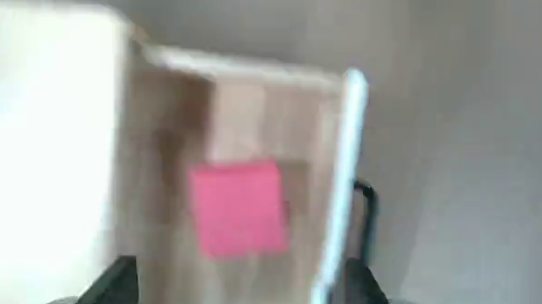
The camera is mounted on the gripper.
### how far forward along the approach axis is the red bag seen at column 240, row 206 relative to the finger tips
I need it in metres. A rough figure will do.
About 0.11 m

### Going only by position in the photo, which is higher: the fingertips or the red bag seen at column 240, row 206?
The red bag seen at column 240, row 206

